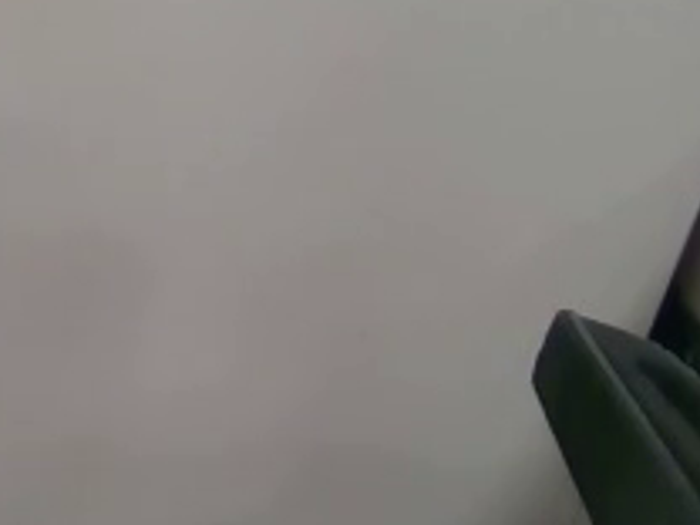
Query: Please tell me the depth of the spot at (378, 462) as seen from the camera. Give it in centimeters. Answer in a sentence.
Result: The distance between the lens and the spot at (378, 462) is 68 cm.
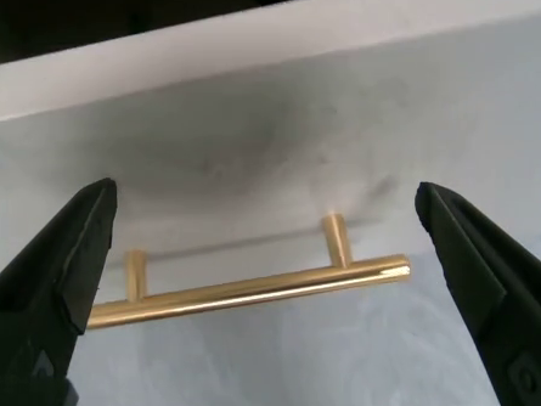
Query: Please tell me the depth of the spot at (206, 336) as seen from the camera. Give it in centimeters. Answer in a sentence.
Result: The distance between the lens and the spot at (206, 336) is 62 cm.
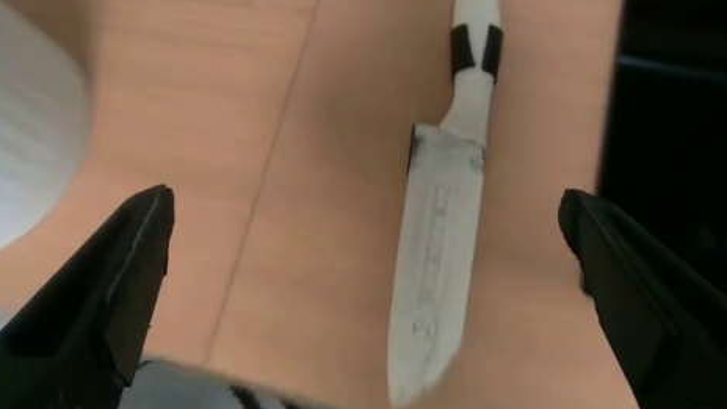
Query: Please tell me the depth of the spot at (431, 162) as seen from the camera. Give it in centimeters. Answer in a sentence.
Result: The distance between the lens and the spot at (431, 162) is 31 cm.
